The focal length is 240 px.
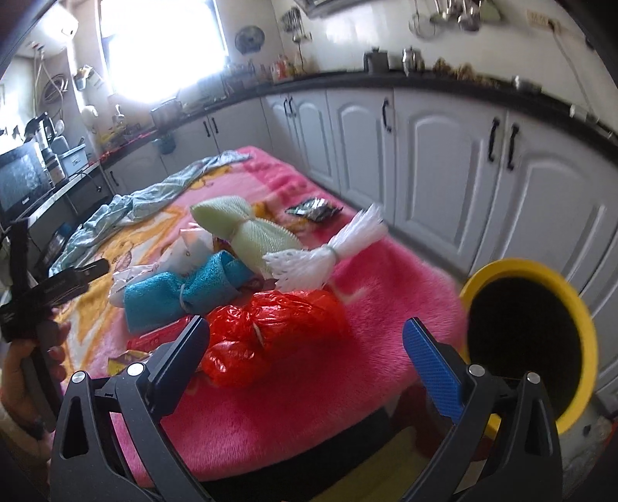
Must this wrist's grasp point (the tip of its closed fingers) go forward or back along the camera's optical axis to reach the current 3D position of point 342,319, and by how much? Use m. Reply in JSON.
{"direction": "forward", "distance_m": 0.048}

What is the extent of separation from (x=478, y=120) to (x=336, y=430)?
714 mm

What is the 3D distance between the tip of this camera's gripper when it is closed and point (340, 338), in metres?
0.067

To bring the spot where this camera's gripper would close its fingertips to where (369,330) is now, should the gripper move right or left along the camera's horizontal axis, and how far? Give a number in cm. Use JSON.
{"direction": "right", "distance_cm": 5.2}

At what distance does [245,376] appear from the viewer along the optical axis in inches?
5.76

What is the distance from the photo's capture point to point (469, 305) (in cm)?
24.2

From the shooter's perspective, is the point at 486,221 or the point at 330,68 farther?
the point at 330,68

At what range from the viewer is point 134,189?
1.342 meters

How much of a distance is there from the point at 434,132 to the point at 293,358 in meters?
0.734

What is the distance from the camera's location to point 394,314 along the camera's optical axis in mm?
203

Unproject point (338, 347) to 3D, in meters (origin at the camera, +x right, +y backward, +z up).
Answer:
(0.027, -0.188, -0.078)

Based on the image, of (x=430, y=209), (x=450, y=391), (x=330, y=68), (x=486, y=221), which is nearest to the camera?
(x=450, y=391)

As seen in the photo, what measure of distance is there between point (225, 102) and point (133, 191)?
93.5 cm

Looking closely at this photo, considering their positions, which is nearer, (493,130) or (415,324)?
(415,324)

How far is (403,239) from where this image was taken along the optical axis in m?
1.012

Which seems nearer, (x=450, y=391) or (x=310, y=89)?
(x=450, y=391)

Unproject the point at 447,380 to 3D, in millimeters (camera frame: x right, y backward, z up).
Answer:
(51, -66, -46)

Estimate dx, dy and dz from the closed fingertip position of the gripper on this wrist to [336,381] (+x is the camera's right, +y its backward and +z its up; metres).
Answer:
(0.022, -0.037, -0.063)

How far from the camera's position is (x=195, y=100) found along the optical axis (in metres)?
1.605

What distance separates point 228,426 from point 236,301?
13.7cm

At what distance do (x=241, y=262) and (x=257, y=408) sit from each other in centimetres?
14.7

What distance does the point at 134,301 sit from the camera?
221 millimetres

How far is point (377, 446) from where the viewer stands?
0.591ft

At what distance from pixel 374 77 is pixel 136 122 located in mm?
1922

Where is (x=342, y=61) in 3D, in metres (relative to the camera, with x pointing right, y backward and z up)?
(0.263, -1.297, 1.416)

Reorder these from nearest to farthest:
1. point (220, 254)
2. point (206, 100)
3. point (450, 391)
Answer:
point (450, 391) → point (220, 254) → point (206, 100)

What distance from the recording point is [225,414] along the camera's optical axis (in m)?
0.158
